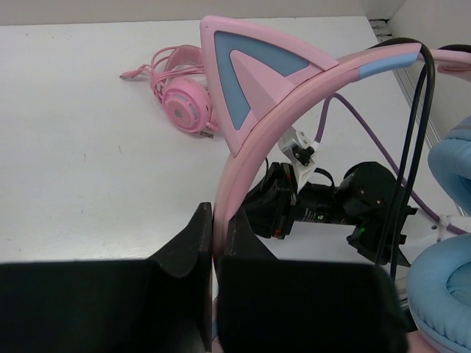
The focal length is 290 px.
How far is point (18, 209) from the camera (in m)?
0.49
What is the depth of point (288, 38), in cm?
10.6
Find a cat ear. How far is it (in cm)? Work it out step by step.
Position in the image: (255, 62)
Edge pixels: (205, 17), (280, 102)
Size in the image = √((280 − 205)² + (102 − 17)²) = 113 px
True size ≈ 4.1 cm
Distance from the camera = focal length × true size ÷ size in the image = 290 × 4.1 ÷ 113 = 10.5 cm
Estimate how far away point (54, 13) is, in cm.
60.2
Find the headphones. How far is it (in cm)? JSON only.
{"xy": [184, 98], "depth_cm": 52.0}
